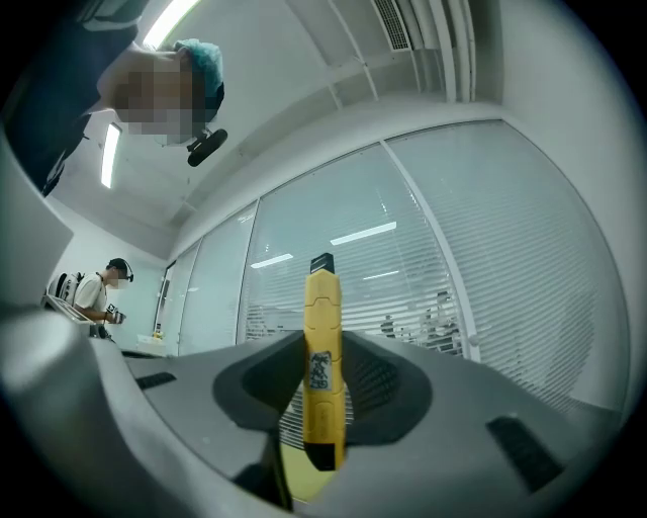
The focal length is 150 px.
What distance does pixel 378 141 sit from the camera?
74.8 cm

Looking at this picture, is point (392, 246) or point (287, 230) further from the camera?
point (287, 230)

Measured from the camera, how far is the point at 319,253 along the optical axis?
2.203 feet

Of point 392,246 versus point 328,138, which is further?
point 328,138

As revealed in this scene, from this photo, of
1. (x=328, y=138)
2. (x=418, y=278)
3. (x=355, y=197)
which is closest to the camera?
(x=418, y=278)

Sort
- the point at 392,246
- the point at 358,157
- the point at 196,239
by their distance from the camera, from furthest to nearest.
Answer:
the point at 196,239 > the point at 358,157 > the point at 392,246

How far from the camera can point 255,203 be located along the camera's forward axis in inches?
44.10

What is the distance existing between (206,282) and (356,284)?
47.48 inches

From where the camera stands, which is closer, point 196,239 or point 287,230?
point 287,230

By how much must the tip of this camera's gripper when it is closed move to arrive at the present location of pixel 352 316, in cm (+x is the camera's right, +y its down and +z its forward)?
(10.9, 16.0, 40.9)

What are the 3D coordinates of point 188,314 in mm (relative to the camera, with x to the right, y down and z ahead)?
(-1240, 531, 1077)

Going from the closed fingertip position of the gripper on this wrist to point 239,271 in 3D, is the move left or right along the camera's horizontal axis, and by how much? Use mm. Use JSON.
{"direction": "left", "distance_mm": 531}

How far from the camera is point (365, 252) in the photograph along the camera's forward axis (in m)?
0.578

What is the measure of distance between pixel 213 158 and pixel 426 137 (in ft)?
7.139

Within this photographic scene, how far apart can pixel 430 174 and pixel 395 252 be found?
0.403 m

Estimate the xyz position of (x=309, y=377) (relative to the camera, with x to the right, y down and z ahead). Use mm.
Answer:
(-10, 89, 94)

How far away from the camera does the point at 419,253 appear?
0.480 metres

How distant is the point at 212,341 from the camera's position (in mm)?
792

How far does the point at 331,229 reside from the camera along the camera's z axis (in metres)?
0.692

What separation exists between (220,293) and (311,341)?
1082 millimetres

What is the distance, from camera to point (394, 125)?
742 millimetres

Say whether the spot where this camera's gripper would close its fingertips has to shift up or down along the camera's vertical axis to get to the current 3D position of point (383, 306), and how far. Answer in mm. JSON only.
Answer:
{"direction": "down", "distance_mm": 115}

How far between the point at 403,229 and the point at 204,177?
246.9cm

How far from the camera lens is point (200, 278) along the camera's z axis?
115.3 centimetres

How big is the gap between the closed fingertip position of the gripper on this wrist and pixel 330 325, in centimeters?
1.2

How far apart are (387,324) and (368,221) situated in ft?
1.332

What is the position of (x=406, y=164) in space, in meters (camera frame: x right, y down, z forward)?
(0.400, -0.442, 0.614)
